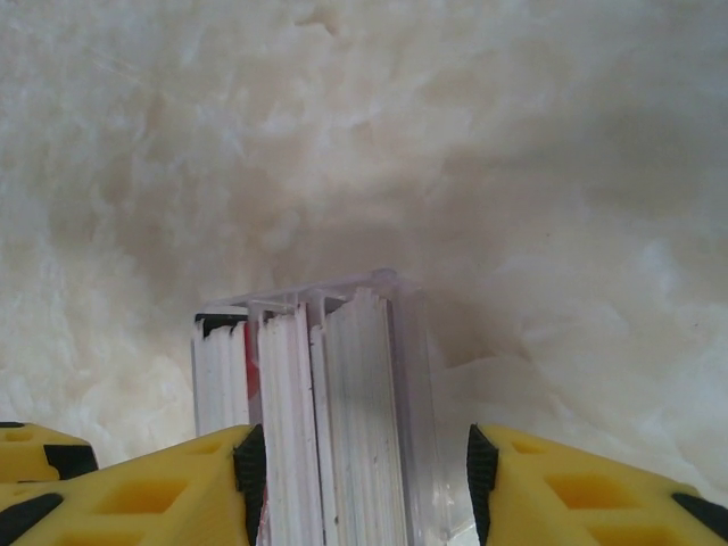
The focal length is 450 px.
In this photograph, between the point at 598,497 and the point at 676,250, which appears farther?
the point at 676,250

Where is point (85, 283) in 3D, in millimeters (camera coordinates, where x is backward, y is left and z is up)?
(-314, 197, -4)

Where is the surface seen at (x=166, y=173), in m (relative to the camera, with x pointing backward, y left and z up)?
(-0.273, 0.121, 0.064)

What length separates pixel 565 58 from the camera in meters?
0.159

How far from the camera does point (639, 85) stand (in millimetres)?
147

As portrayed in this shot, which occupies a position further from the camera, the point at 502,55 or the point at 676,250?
the point at 502,55

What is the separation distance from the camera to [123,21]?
305mm

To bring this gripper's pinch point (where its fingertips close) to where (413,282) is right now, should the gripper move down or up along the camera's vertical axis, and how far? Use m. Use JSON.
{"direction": "up", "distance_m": 0.033}

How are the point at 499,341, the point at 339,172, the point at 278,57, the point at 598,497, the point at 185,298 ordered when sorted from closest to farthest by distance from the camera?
the point at 598,497 < the point at 499,341 < the point at 339,172 < the point at 278,57 < the point at 185,298

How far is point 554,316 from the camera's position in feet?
0.515

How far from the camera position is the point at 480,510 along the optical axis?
85 millimetres

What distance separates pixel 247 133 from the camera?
0.783ft

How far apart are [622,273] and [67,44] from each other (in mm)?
413

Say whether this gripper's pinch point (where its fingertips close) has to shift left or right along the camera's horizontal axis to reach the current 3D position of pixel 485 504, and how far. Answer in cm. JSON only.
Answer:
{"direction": "right", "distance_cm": 2.2}

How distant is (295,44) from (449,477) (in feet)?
0.698

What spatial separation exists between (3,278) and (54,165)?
117 mm

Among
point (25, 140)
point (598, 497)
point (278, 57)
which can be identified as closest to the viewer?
point (598, 497)

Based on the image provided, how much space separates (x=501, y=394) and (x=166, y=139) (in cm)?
24.1

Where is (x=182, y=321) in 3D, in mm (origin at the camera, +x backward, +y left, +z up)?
(-258, 105, -25)

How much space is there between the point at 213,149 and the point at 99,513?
8.79 inches

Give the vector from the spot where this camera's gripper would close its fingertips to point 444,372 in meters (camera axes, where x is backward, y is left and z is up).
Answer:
(-0.084, -0.031, -0.002)

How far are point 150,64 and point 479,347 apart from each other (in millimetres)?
272

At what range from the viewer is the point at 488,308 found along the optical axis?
0.555ft

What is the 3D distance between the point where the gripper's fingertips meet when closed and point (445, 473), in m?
0.096

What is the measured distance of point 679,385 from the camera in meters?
0.138

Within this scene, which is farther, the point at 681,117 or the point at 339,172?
the point at 339,172

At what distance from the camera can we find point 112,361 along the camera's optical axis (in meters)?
0.293
